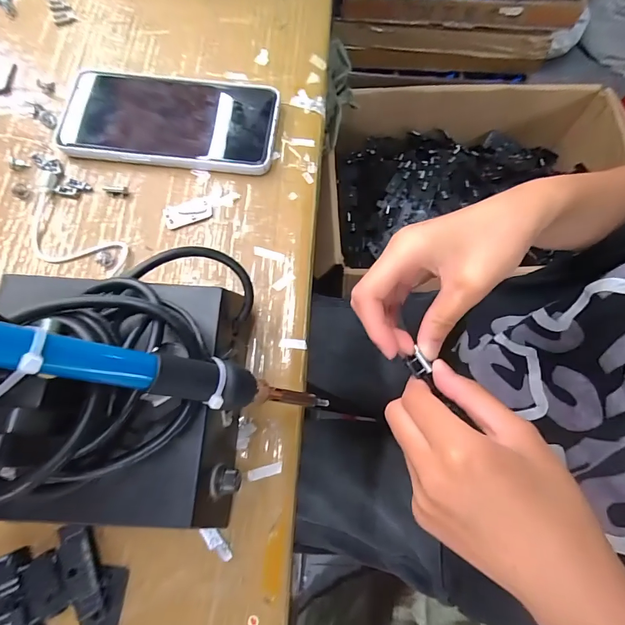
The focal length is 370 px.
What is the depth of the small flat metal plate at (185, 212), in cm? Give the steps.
Edge pixels: (164, 221), (212, 206)
Actual span parallel to the image plane ≈ 3.7 cm
Span in the image = √((212 − 164)² + (221 − 206)²) = 50 px
Depth = focal length × actual span ÷ span in the image = 370 × 3.7 ÷ 50 = 27.4 cm
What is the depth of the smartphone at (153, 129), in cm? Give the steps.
Edge pixels: (63, 112), (275, 133)
Actual span parallel to the image plane ≈ 17.0 cm
Span in the image = √((275 − 63)² + (133 − 112)²) = 213 px
Depth = focal length × actual span ÷ span in the image = 370 × 17.0 ÷ 213 = 29.5 cm
